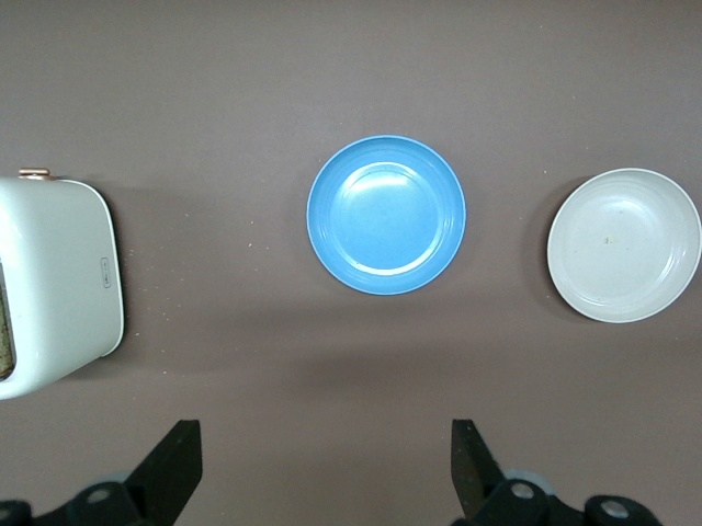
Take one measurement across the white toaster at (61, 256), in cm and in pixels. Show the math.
Actual span ≈ 22.7 cm
Edge pixels: (61, 179), (61, 376)
Span in pixels = 376 - 179 = 197 px
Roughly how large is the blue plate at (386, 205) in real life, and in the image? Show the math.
Actual span ≈ 19.8 cm
Edge pixels: (386, 136), (386, 294)
Span in pixels = 294 - 136 = 158 px
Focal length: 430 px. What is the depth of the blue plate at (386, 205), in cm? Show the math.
Distance from the camera = focal length × actual span / span in pixels = 430 × 19.8 / 158 = 53.9 cm
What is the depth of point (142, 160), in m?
0.543
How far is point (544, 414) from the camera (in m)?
0.590
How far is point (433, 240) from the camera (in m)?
0.547
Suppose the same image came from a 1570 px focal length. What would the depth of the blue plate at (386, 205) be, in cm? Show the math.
Distance from the camera = focal length × actual span / span in pixels = 1570 × 19.8 / 158 = 196.7 cm
